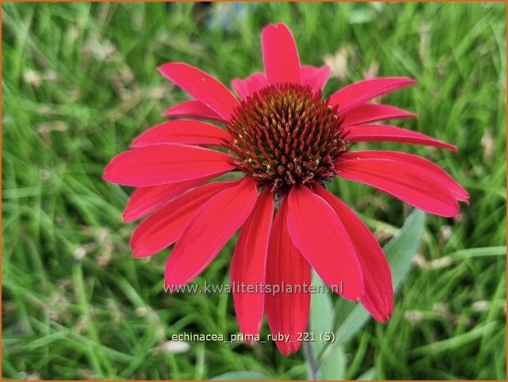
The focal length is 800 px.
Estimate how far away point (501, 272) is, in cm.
29.9
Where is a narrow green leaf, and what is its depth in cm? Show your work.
Pixel: (320, 314)
Edges: (318, 356), (320, 278)
Size in the image = √((320 − 318)² + (356 − 278)²) = 78 px
True size ≈ 2.4 cm
Distance = focal length × true size / size in the image = 800 × 2.4 / 78 = 24.6 cm
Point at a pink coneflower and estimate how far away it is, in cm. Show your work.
Pixel: (271, 179)
Edges: (106, 172), (465, 196)
Size in the image = √((465 − 106)² + (196 − 172)²) = 360 px
True size ≈ 9.6 cm
Distance = focal length × true size / size in the image = 800 × 9.6 / 360 = 21.3 cm
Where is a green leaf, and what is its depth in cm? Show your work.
Pixel: (399, 272)
Edges: (325, 359), (423, 213)
Size in the image = √((423 − 325)² + (359 − 213)²) = 176 px
True size ≈ 5.0 cm
Distance = focal length × true size / size in the image = 800 × 5.0 / 176 = 22.7 cm
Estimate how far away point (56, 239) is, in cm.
33.0
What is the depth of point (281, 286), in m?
0.202
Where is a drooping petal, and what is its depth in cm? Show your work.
Pixel: (283, 278)
Edges: (283, 200), (290, 352)
Size in the image = √((290 − 283)² + (352 − 200)²) = 152 px
True size ≈ 3.8 cm
Distance = focal length × true size / size in the image = 800 × 3.8 / 152 = 20.0 cm
